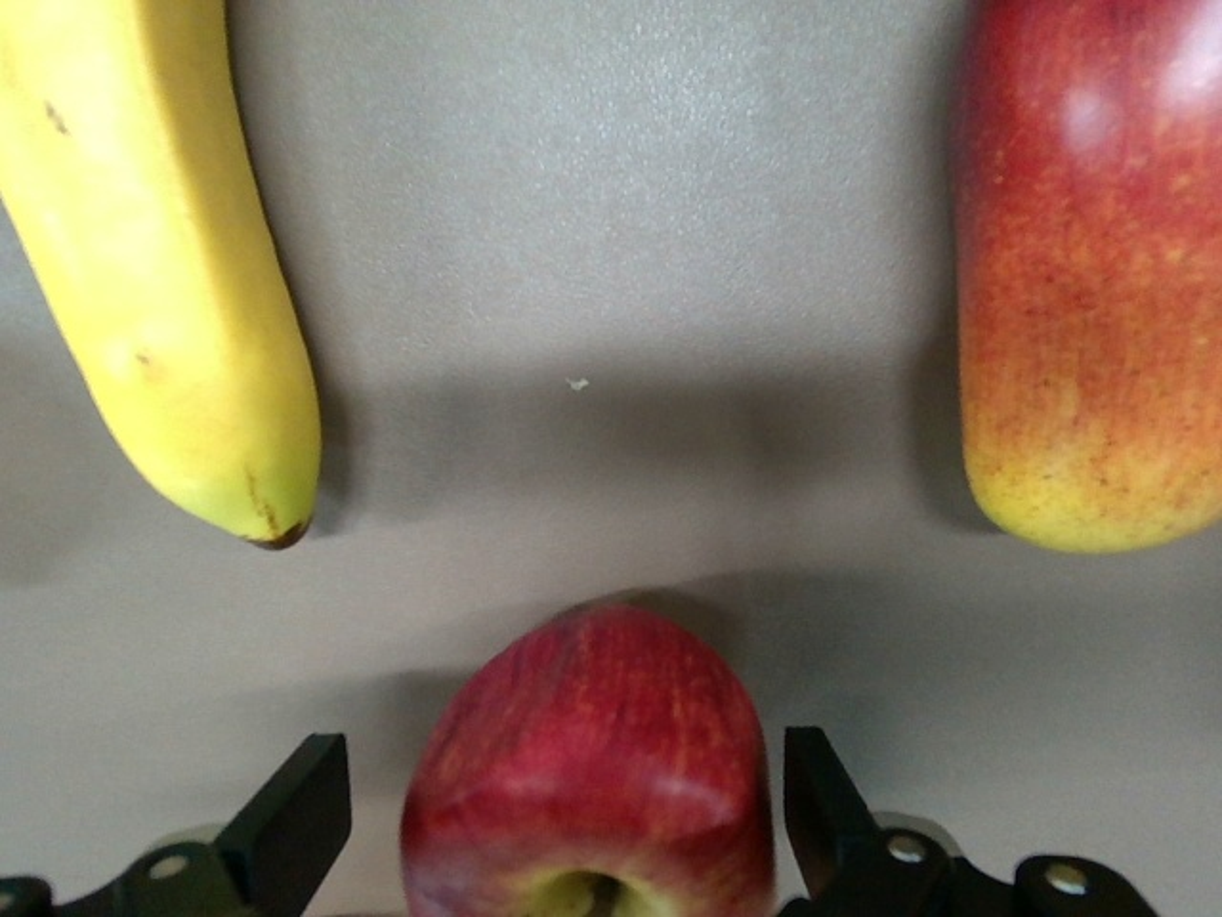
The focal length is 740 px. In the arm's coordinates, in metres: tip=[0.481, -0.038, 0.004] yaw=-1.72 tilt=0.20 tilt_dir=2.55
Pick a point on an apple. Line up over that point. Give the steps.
Apple: pixel (592, 774)
Where the gripper would land: (578, 714)
Offset right in the picture ≈ 0.011 m
Offset up in the picture ≈ 0.027 m (measured parallel to the ground, though from here the point appears below the landing spot)
Picture right, in the arm's axes = (cos(yaw), sin(yaw)) = (cos(-1.72), sin(-1.72)) = (-0.149, -0.989)
Picture up, in the arm's axes = (-sin(yaw), cos(yaw)) = (0.989, -0.149)
Move = offset right × picture right + offset up × picture up = 0.011 × (-0.149, -0.989) + 0.027 × (0.989, -0.149) = (0.025, -0.015) m
Target = tip + move = (0.481, -0.038) + (0.025, -0.015) = (0.506, -0.053) m
Length of the move = √(0.025² + (-0.015)²) = 0.029 m
Lined up before the move (within 0.02 m)? 0.029 ≥ 0.02, so no
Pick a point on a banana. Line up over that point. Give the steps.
Banana: pixel (128, 191)
Where the gripper would land: (578, 714)
Offset right in the picture ≈ -0.066 m
Offset up in the picture ≈ 0.115 m
Picture right, in the arm's axes = (cos(yaw), sin(yaw)) = (cos(-1.72), sin(-1.72)) = (-0.149, -0.989)
Picture up, in the arm's axes = (-sin(yaw), cos(yaw)) = (0.989, -0.149)
Move = offset right × picture right + offset up × picture up = -0.066 × (-0.149, -0.989) + 0.115 × (0.989, -0.149) = (0.124, 0.048) m
Target = tip + move = (0.481, -0.038) + (0.124, 0.048) = (0.605, 0.010) m
Length of the move = √(0.124² + 0.048²) = 0.133 m
Lined up before the move (within 0.02 m)? 0.133 ≥ 0.02, so no
